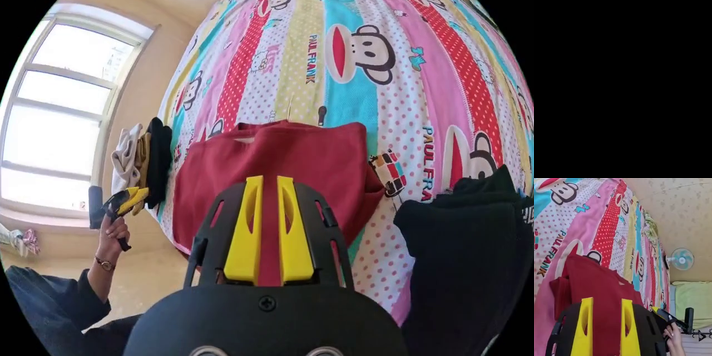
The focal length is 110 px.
**How far is the wall fan at column 682, row 258 from where the picture was taken?
a. 375.4 inches b. 204.5 inches c. 60.7 inches d. 111.5 inches**
c.

**How far is the striped cartoon bedspread at column 576, row 210 from where the picture was taken?
a. 7.6 inches b. 22.0 inches c. 10.9 inches d. 15.4 inches**
d.

**How far is pixel column 699, row 265 from where the picture was taken?
a. 76.1 inches b. 38.1 inches**
a.

